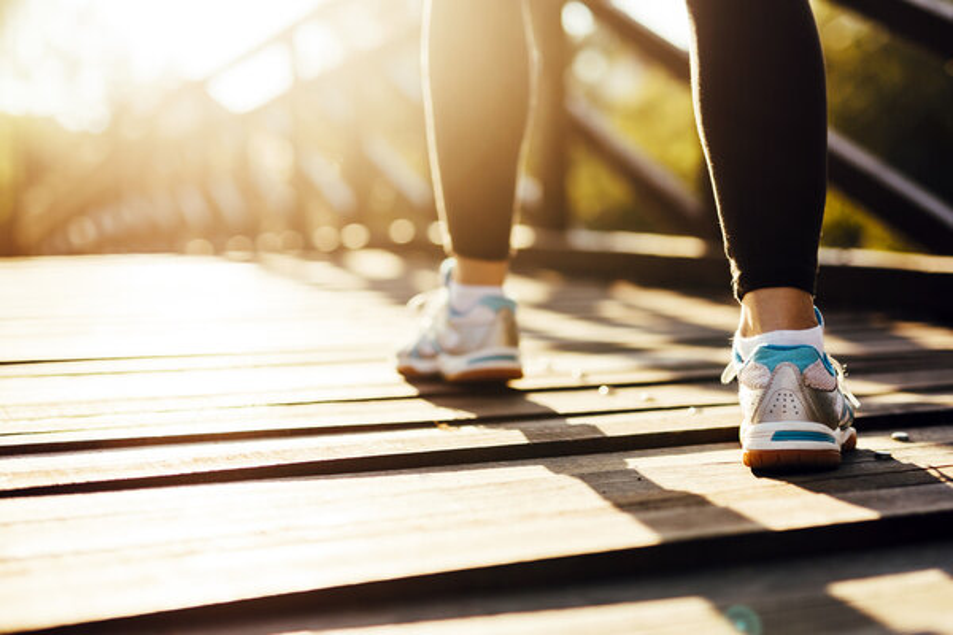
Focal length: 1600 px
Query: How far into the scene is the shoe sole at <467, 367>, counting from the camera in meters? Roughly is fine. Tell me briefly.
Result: About 1.5 m from the camera.
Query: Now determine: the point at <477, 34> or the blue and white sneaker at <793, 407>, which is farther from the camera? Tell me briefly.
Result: My answer is the point at <477, 34>.
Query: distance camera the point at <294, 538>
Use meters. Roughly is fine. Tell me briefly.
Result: Looks like 1.1 m.
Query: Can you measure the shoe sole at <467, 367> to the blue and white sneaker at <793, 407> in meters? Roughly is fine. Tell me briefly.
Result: Just about 0.4 m.
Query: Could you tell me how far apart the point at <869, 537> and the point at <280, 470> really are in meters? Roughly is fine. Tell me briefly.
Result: roughly 0.4 m
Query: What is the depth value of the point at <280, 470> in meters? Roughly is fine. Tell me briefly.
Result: Looks like 1.2 m.
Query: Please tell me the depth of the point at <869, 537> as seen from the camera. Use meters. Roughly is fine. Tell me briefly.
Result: Looks like 1.1 m.
